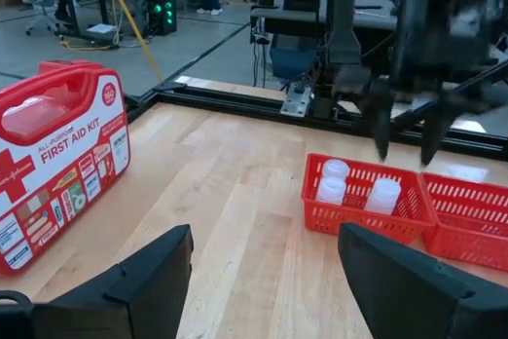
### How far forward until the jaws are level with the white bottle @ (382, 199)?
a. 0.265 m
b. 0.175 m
a. 0.265 m

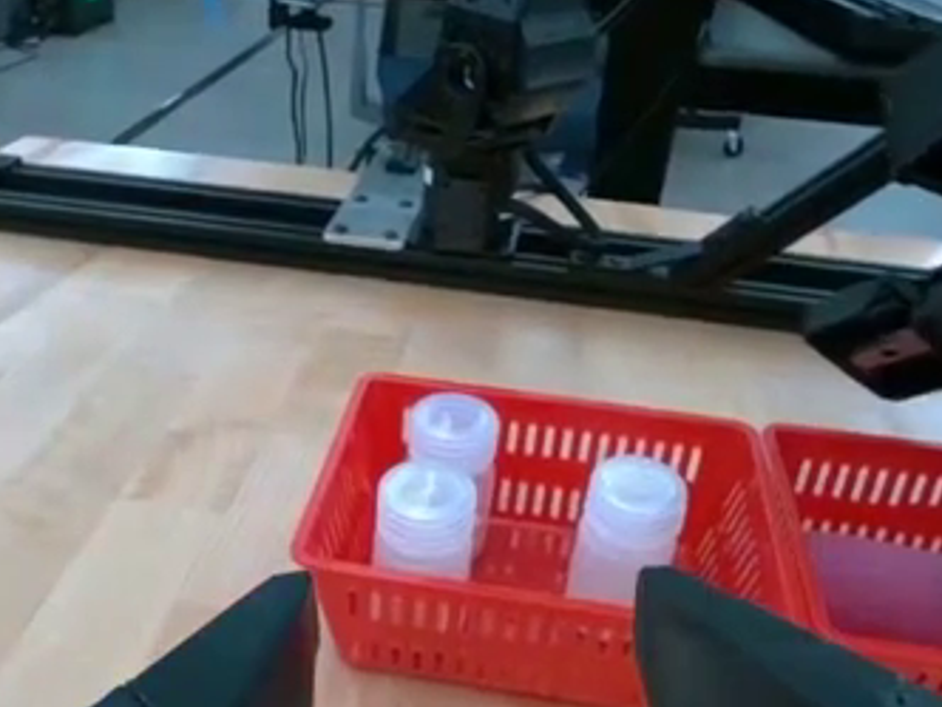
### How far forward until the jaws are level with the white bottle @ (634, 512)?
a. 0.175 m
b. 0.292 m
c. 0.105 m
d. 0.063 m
a. 0.175 m

